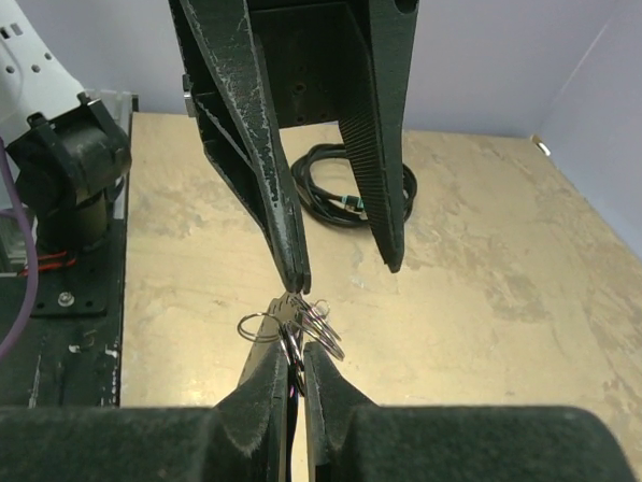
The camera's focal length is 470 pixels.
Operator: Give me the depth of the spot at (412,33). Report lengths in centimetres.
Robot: Approx. 13.7 centimetres
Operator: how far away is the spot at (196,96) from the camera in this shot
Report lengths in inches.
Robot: Approx. 6.6 inches
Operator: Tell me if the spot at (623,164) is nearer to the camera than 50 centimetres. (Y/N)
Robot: N
